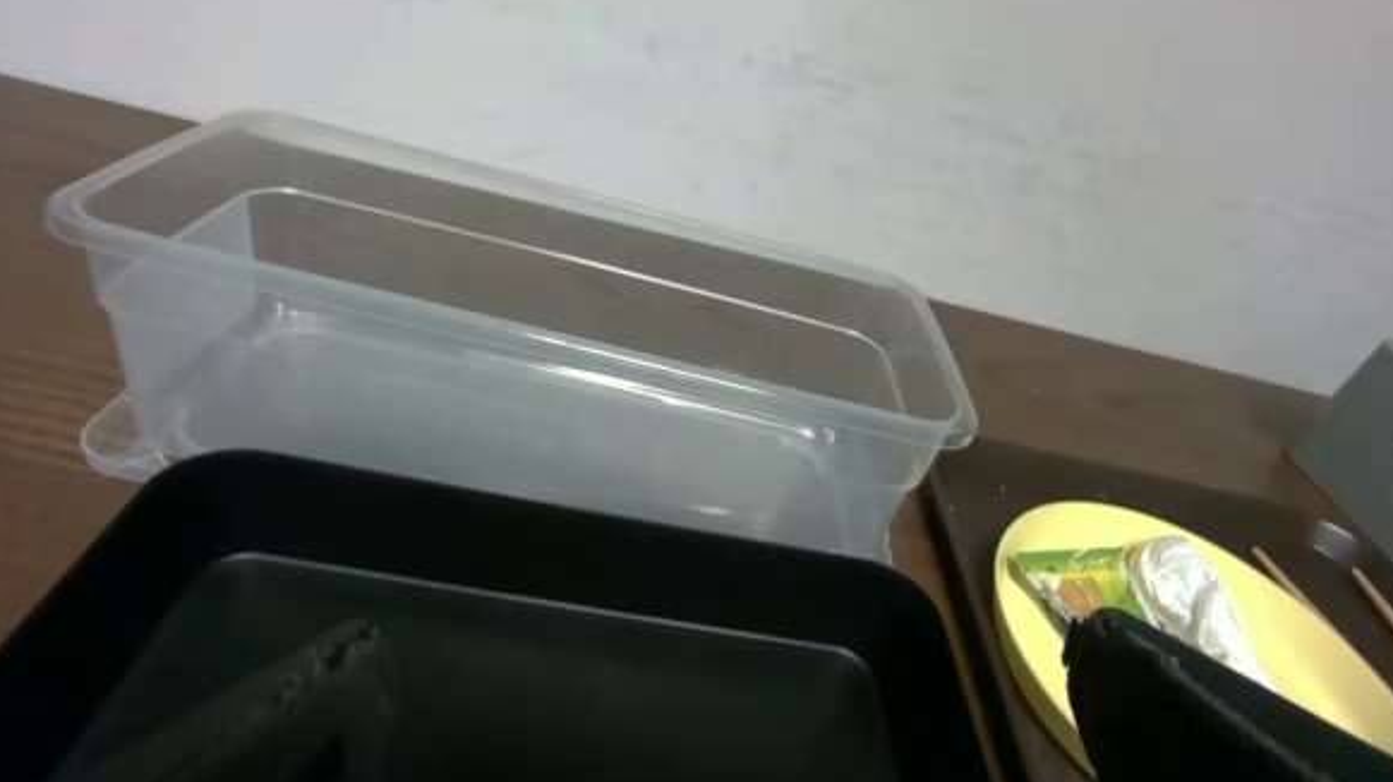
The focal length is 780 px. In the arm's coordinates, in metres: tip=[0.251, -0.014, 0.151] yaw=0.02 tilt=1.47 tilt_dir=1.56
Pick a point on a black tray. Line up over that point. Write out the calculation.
Black tray: pixel (504, 644)
Spot straight below the gripper: below the picture
Error right in the picture ≈ -0.033 m
Error up in the picture ≈ 0.116 m
Picture right, in the arm's axes = (cos(yaw), sin(yaw)) = (cos(0.02), sin(0.02)) = (1.000, 0.020)
Picture up, in the arm's axes = (-sin(yaw), cos(yaw)) = (-0.020, 1.000)
Move = error right × picture right + error up × picture up = -0.033 × (1.000, 0.020) + 0.116 × (-0.020, 1.000) = (-0.035, 0.115) m
New position = tip + move = (0.251, -0.014) + (-0.035, 0.115) = (0.216, 0.101) m
Distance to move = √((-0.035)² + 0.115²) = 0.120 m
Lined up to begin with (within 0.02 m)? 0.120 ≥ 0.02, so no
